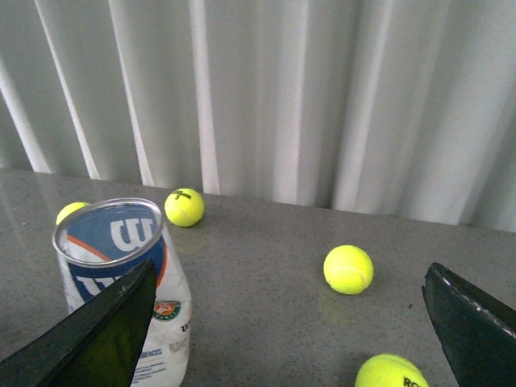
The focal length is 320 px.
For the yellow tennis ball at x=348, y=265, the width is 66 mm.
